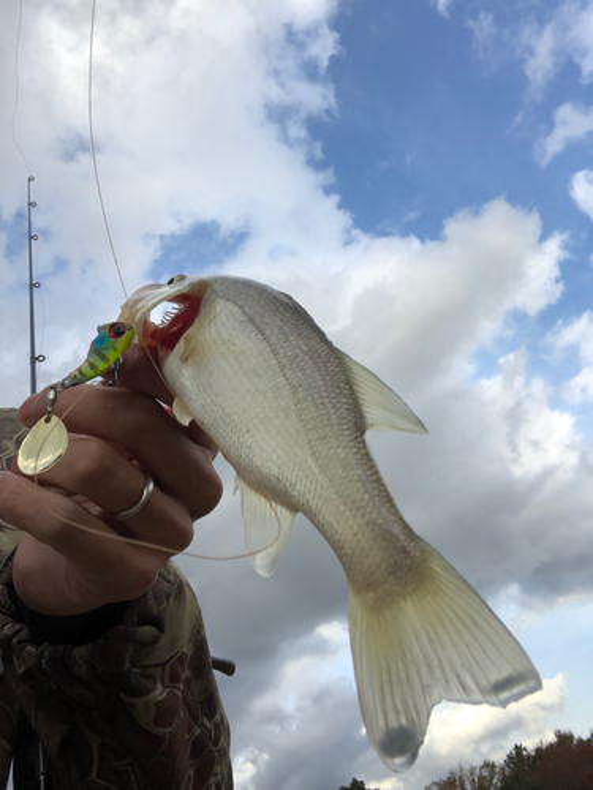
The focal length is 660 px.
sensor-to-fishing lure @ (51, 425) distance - 23 cm
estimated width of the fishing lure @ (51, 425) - 2 cm
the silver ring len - 2 cm
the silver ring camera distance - 26 cm
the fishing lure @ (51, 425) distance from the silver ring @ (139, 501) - 5 cm
